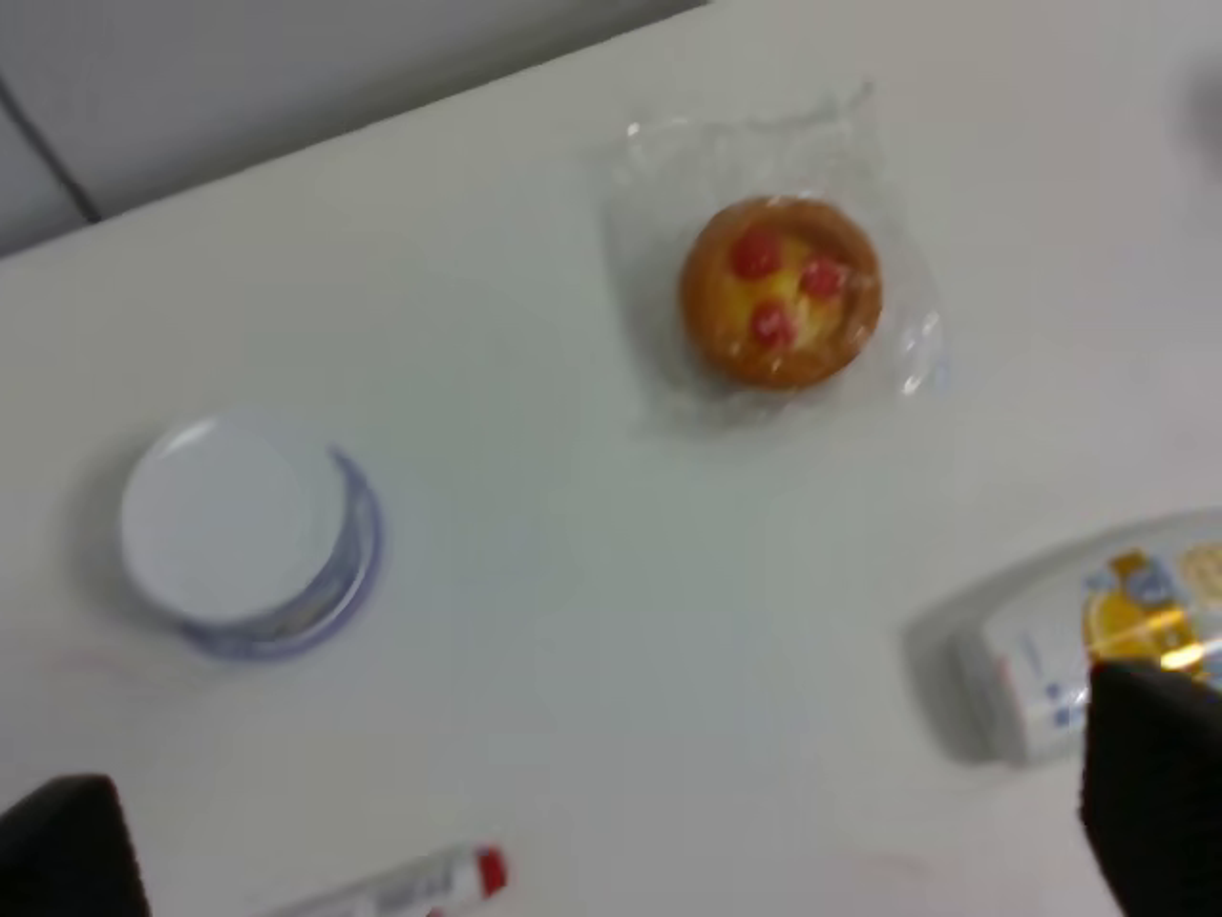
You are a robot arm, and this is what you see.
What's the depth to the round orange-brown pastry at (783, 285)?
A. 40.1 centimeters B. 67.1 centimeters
A. 40.1 centimeters
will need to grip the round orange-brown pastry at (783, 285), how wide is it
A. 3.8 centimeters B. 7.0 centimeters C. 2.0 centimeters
B. 7.0 centimeters
